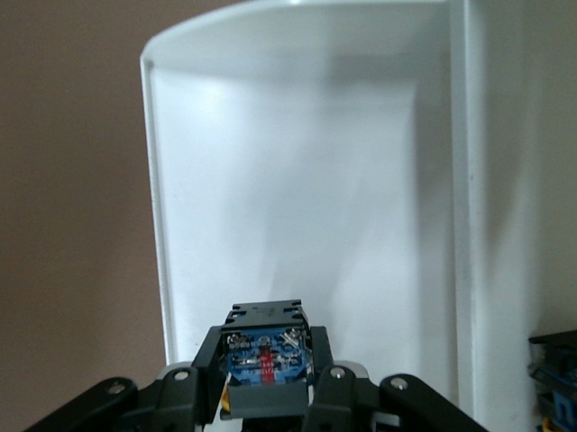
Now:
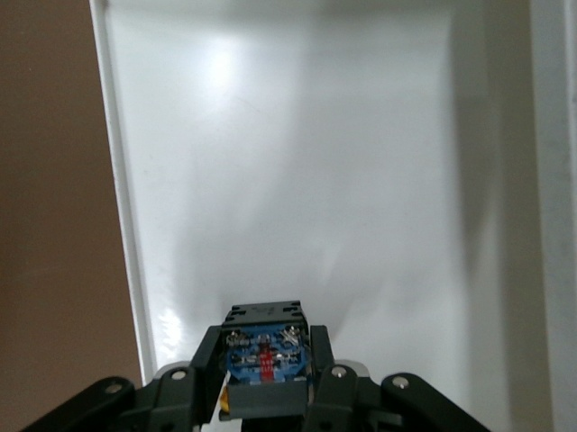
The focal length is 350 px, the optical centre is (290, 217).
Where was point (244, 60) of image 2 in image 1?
[256, 112]
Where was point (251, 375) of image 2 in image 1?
moved
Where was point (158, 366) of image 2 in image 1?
[178, 347]
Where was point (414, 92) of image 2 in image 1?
[386, 141]
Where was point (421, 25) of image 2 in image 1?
[394, 90]
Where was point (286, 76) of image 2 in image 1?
[288, 125]
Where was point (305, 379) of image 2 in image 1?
moved
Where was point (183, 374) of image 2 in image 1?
on the gripper
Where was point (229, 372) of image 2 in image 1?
moved
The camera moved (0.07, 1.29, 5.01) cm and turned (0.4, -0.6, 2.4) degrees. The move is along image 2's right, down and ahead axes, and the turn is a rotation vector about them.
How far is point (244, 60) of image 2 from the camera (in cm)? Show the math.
In image 1: (256, 112)
Lens distortion: small
Corrected for the turn = (256, 112) rotated by (-0.4, 0.6, -2.4) degrees = (255, 116)
Disparity in y = 116 - 60 = 56 px
Pixels from centre = 116 - 217 = -101 px
Depth = (focal length × move down - pixels from centre × move ahead) / disparity = (350 × 1.29 - (-101) × 5.01) / 56 = (451.5 - (-506.01)) / 56 = 957.51 / 56 = 17.1 cm
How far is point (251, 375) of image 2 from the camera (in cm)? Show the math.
In image 1: it moved, so can't triangulate
Estimated depth ≈ 13.8 cm
